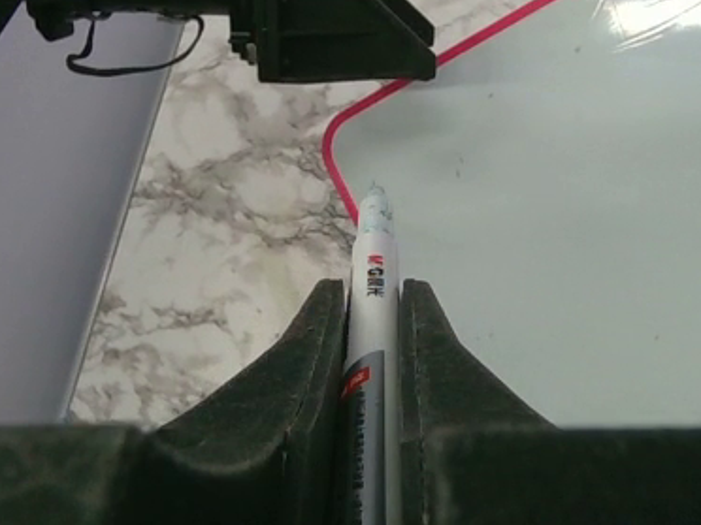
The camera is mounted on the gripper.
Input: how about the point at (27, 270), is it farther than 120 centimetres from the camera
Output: No
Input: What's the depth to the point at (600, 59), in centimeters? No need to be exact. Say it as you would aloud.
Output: Thirty-seven centimetres
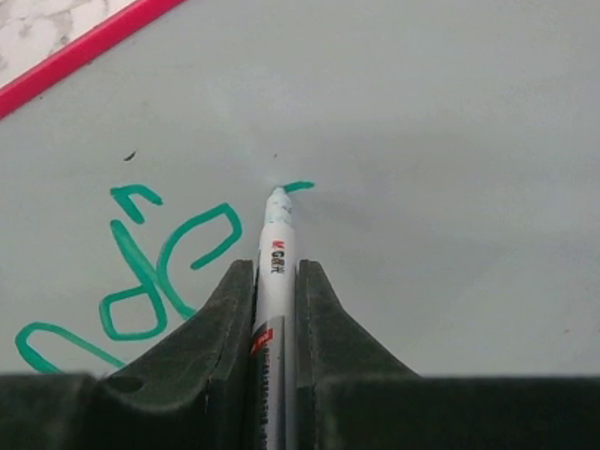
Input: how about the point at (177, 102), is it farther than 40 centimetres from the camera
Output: No
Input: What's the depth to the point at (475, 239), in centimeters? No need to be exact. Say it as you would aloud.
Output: Twenty-one centimetres
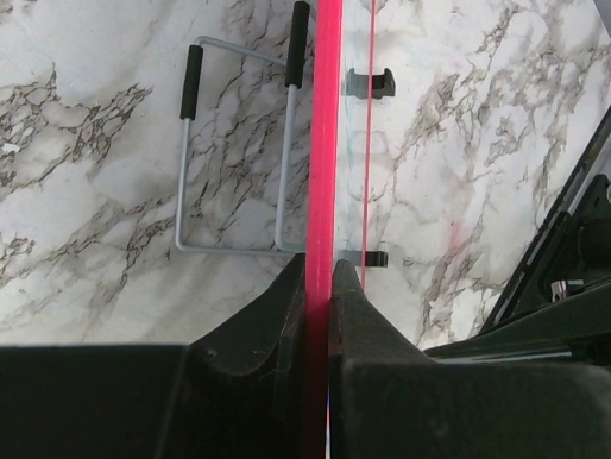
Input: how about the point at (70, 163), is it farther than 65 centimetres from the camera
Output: No
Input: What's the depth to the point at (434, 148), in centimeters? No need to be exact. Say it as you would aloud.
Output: Forty-five centimetres
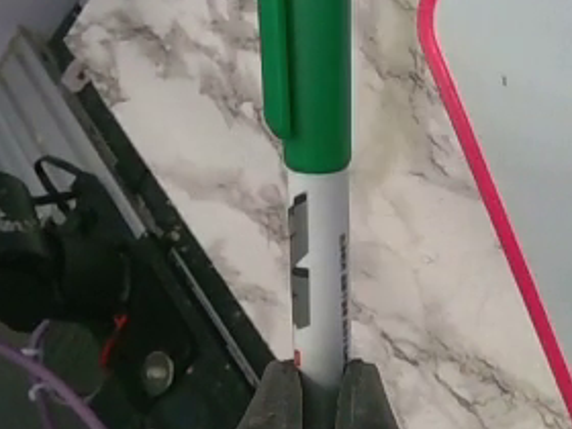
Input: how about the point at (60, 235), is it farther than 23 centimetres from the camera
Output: Yes
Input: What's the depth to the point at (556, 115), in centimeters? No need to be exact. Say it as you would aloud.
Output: Twenty-seven centimetres
